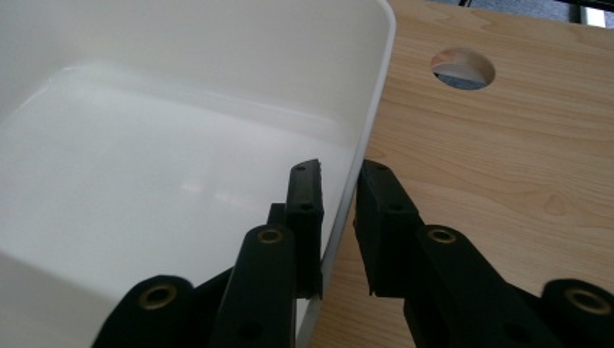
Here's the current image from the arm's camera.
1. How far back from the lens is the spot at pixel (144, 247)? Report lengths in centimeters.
18.3
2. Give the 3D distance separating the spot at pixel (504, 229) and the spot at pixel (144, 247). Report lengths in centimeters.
20.9
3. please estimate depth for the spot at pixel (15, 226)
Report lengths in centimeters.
19.5
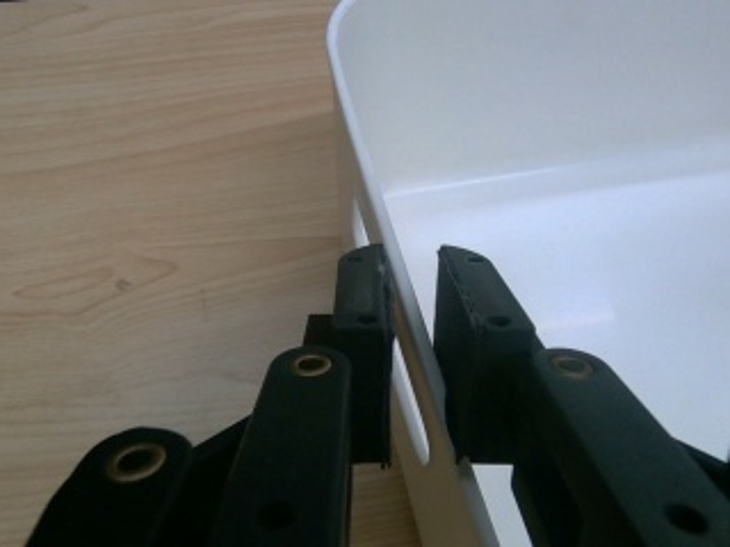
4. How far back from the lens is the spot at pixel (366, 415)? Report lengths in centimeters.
8.0
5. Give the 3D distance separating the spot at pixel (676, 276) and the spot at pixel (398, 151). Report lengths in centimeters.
13.0
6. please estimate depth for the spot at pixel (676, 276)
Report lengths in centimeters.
21.0
